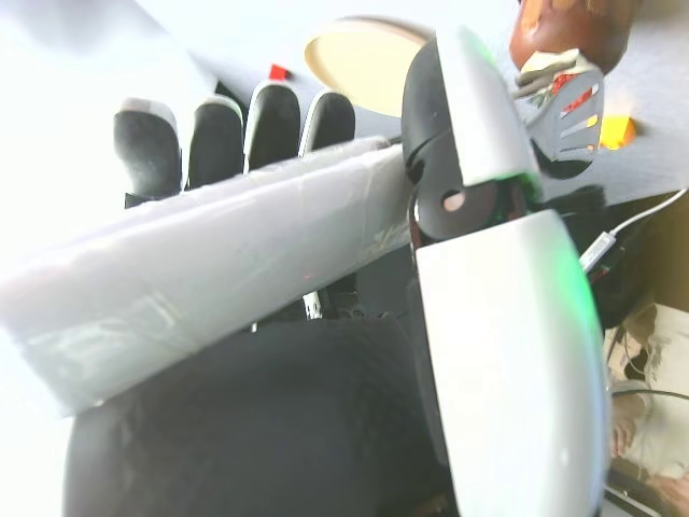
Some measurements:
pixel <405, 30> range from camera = 25.1 cm
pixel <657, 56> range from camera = 20.5 cm
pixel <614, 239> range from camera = 37.8 cm
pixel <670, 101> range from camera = 23.9 cm
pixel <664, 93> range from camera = 23.3 cm
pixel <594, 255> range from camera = 38.2 cm
